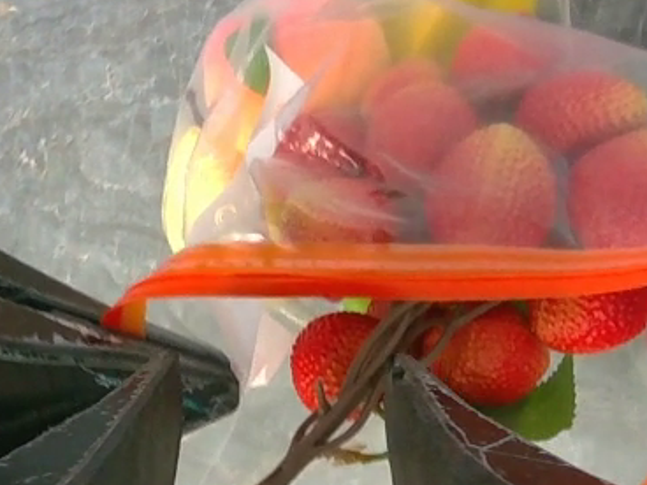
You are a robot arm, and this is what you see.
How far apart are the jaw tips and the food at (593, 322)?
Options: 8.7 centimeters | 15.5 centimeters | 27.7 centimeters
8.7 centimeters
